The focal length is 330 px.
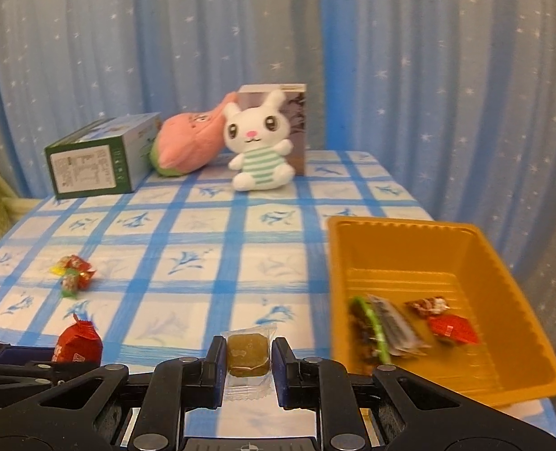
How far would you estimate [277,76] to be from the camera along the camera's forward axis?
30.79 inches

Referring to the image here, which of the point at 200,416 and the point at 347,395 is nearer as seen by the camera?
the point at 347,395

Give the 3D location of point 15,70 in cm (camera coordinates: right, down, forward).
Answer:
(-101.9, -67.1, 94.4)

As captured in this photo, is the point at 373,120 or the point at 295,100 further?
the point at 373,120

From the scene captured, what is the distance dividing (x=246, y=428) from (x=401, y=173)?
0.787 metres

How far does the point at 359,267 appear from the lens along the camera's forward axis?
43.1 centimetres

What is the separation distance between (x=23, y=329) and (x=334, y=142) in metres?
0.823

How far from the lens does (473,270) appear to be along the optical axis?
38.1 centimetres

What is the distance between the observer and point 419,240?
0.414m

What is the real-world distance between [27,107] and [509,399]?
157.1cm

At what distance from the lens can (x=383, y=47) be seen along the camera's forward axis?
735mm

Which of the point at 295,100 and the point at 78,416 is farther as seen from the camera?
the point at 295,100

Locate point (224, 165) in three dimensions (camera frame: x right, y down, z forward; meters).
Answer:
(-0.122, -0.140, 0.773)

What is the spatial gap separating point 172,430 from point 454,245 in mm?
439

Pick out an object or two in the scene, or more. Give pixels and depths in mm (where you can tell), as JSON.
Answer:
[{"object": "clear-wrapped brown candy", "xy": [248, 353]}, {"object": "orange tray", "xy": [398, 228], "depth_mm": 414}, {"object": "checked tablecloth", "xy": [178, 242], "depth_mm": 491}]

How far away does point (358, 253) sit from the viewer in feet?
1.397

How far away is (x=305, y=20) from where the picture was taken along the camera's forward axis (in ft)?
2.352

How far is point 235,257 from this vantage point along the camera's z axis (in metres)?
0.458
